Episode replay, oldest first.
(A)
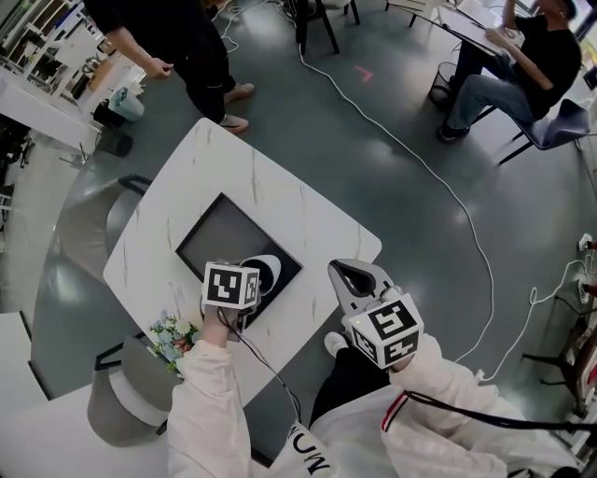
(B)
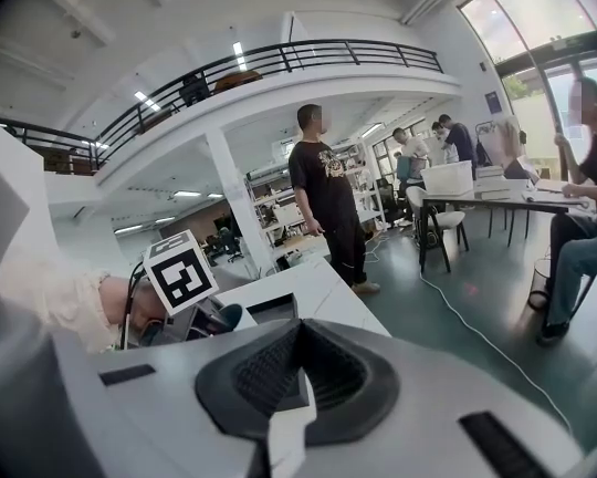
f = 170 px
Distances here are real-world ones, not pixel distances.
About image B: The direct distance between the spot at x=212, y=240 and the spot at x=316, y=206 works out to 5.01 meters.
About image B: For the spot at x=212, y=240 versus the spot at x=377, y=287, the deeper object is the spot at x=212, y=240.
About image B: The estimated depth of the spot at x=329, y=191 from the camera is 1.10 meters.
